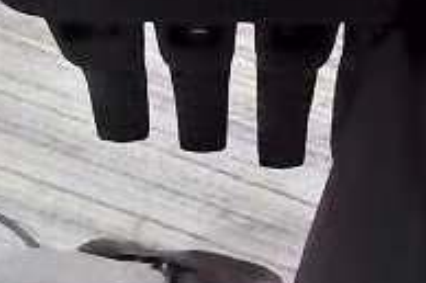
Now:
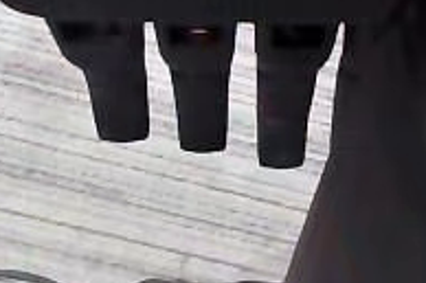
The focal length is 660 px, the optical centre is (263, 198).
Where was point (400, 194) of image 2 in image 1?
[413, 199]
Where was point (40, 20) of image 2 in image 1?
on the gripper
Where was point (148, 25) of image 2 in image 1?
on the gripper
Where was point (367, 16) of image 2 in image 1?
on the gripper
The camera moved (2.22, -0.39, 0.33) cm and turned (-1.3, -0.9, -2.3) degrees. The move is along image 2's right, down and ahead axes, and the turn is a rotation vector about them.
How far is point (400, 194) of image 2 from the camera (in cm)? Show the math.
Match in image 1: (413, 199)
Lens distortion: small
Corrected for the turn = (413, 199) rotated by (1.3, 0.9, 2.3) degrees = (424, 190)
Parallax in x = 424 - 400 = 24 px
Pixels from centre = 424 - 263 = 161 px
Depth = (focal length * move right - pixels from centre * move ahead) / parallax = (660 * 2.22 - 161 * 0.33) / 24 = (1465.2 - 53.13) / 24 = 1412.07 / 24 = 58.8 cm
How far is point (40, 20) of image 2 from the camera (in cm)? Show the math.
Match in image 1: it moves with the camera, so can't triangulate
Depth by eye: about 5.5 cm
